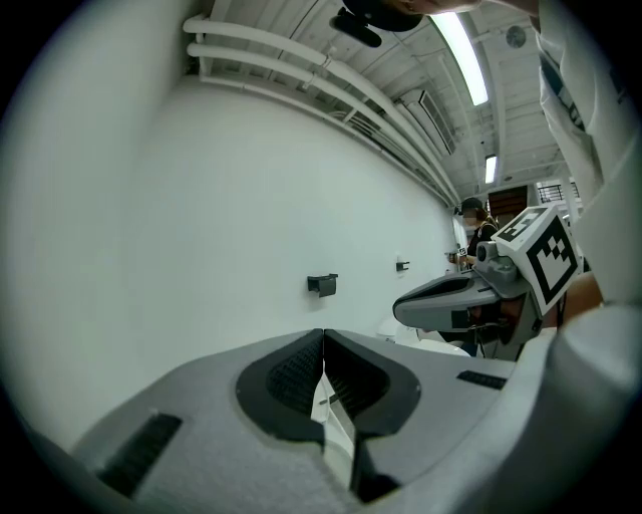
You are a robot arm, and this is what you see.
Q1. Compare the depth of the spot at (433, 145) and the spot at (233, 310). Which is farther? Reply in plain English.
A1. It's the spot at (433, 145).

Q2. Is the spot at (408, 181) nearer to the point the photo was taken from than the spot at (441, 243)? Write 1 for yes and 0 for no.
A2. 1

Q3. What distance separates the spot at (268, 188) from the camera? Answer in centimetres. Reply in plain English.
A3. It's roughly 86.8 centimeters from the lens.

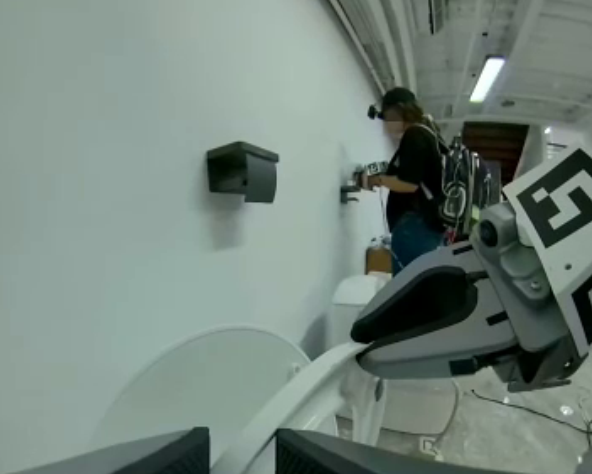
Q4. Compare the depth of the spot at (179, 284) and the spot at (405, 189). Which is farther? Reply in plain English.
A4. It's the spot at (405, 189).

Q5. Is the spot at (253, 108) nearer to the point the photo was taken from than the spot at (410, 350)? Write 1 for yes and 0 for no.
A5. 0

Q6. What distance separates the spot at (309, 312) from the camera? Answer in centimetres. Reply in plain English.
A6. It's roughly 119.6 centimeters from the lens.

